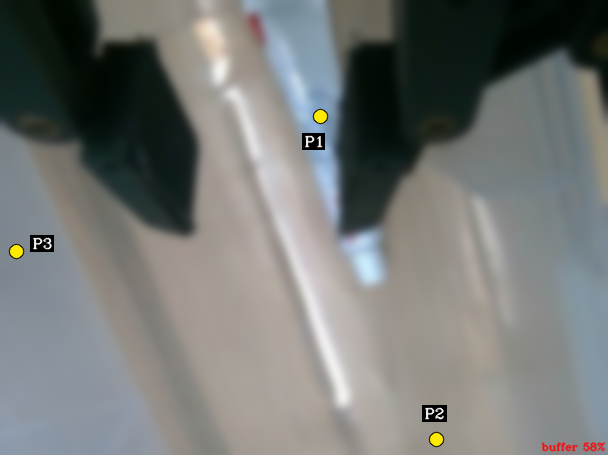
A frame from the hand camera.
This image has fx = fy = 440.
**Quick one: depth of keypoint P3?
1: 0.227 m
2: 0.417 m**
1

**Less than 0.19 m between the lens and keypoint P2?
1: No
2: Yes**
1

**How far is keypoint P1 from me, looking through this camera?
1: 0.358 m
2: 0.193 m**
2

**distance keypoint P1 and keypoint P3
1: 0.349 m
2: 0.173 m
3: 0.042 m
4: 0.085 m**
2

